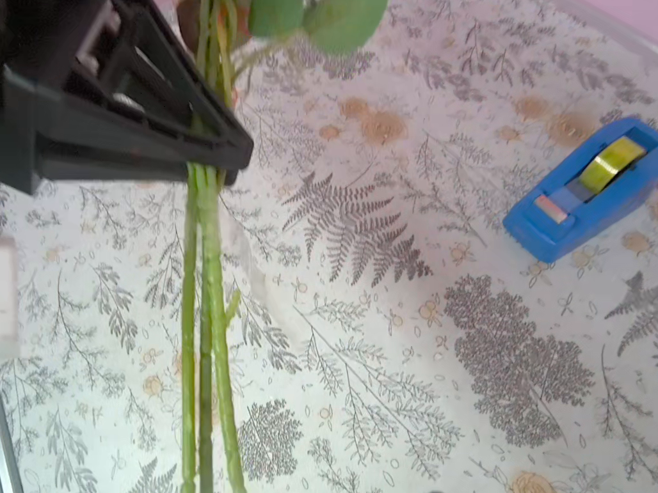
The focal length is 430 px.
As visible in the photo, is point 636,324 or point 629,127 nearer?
point 636,324

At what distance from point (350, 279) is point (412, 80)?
23.5 cm

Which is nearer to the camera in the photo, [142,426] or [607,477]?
[607,477]

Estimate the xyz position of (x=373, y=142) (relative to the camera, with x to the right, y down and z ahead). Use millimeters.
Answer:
(42, -100, 478)

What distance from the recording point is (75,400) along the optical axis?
0.365 m

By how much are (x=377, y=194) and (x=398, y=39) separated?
203mm

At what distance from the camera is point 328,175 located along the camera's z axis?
0.464 m

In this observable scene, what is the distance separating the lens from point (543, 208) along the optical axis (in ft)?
1.251

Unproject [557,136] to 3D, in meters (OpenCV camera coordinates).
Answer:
(0.213, -0.096, 0.465)

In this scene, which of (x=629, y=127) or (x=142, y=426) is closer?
(x=142, y=426)

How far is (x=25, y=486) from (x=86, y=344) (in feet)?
0.415

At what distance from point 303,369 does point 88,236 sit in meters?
0.284

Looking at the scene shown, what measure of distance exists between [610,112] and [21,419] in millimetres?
628

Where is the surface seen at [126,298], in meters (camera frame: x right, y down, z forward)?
(-0.209, 0.050, 0.411)

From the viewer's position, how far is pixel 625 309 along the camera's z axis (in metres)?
0.383

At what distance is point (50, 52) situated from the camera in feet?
0.391

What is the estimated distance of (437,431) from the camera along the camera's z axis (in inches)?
13.56

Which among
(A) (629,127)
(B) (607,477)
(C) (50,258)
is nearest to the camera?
(B) (607,477)

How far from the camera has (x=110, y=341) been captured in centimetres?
39.0

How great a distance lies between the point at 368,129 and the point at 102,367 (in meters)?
0.358

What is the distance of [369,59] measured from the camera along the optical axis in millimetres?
534

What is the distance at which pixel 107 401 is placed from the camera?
1.190 ft

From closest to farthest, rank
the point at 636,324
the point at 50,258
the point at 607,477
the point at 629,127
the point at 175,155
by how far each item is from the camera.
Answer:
the point at 175,155 → the point at 607,477 → the point at 636,324 → the point at 629,127 → the point at 50,258
